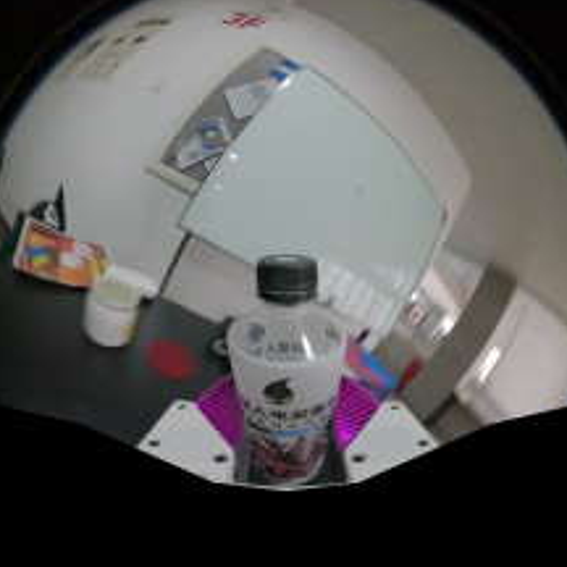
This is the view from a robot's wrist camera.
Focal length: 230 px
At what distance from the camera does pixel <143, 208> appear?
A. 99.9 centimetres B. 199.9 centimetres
A. 99.9 centimetres
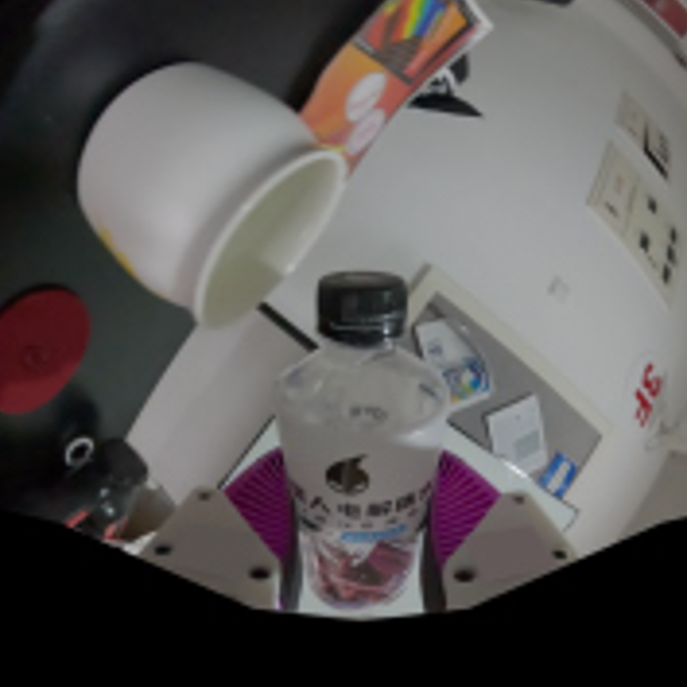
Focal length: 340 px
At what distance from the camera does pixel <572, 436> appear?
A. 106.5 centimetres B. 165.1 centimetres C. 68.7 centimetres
A. 106.5 centimetres
